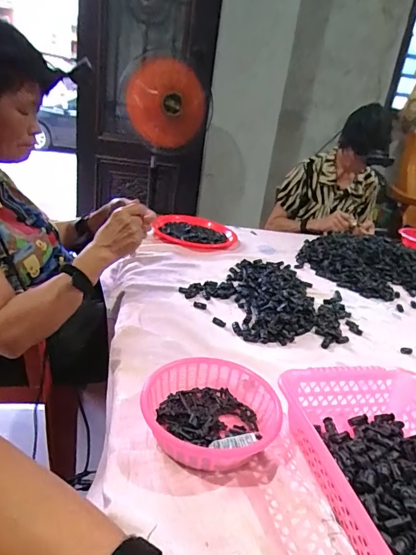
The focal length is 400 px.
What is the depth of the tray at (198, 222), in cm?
124.6
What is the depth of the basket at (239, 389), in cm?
50.3
